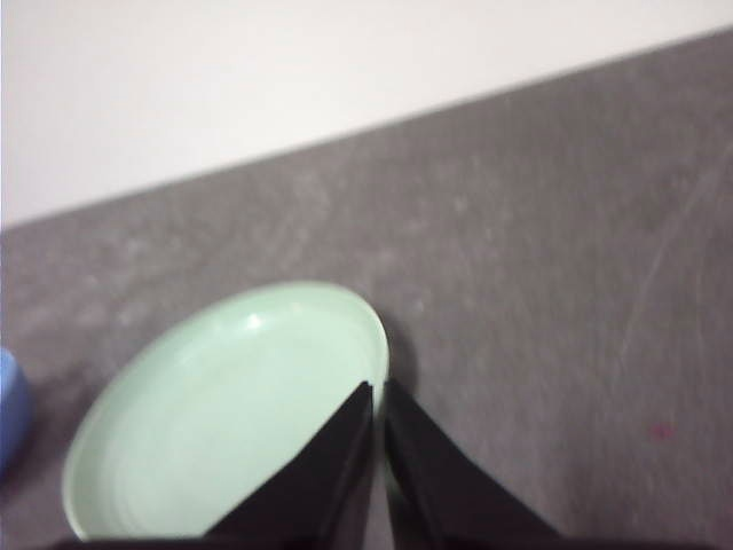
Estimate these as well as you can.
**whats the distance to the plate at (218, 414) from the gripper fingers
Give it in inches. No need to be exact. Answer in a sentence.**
Distance from the claw tips to the plate at (218, 414) is estimated at 9in.

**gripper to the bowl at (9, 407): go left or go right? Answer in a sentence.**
To center on the bowl at (9, 407), the arm must translate left.

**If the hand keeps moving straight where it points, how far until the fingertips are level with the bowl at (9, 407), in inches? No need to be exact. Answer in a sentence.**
Counting only the direction the gripper points, the bowl at (9, 407) is ahead of the jaw tips by 7in.

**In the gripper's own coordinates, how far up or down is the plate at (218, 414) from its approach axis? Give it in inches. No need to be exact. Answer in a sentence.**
The up/down move of the end effector in its own frame that lines it up with the plate at (218, 414) is 5in down.

